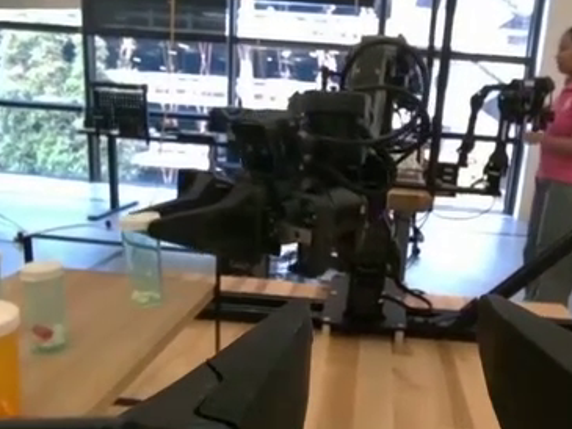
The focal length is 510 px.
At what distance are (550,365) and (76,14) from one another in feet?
15.456

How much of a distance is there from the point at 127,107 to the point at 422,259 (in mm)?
2395

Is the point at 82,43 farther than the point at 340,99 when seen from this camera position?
Yes

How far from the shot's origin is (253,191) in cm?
37.7

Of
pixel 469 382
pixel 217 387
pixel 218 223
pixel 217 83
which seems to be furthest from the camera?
pixel 217 83

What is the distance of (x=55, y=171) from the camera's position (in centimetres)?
439.1

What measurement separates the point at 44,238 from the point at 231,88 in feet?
5.631

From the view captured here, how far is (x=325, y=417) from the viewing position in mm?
540

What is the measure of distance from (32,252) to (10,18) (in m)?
2.081

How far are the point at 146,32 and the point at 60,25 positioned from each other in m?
0.686

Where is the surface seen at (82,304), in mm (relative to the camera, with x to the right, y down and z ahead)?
(-173, 78, 457)

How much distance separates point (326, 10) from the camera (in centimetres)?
387.9

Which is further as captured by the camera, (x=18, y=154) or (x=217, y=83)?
(x=18, y=154)

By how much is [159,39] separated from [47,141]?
4.072ft

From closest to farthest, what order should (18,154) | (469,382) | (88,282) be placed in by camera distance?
(88,282) < (469,382) < (18,154)

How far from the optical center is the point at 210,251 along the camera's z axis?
0.371m

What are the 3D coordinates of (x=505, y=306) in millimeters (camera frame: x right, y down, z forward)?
(43, 18, 94)

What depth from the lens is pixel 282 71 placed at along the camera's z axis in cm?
395.3

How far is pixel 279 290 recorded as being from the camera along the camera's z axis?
0.860 m

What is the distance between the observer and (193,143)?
3.954m

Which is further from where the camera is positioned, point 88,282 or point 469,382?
point 469,382

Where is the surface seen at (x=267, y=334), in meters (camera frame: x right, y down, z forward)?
(-0.003, 0.020, 0.086)

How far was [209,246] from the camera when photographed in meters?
0.365
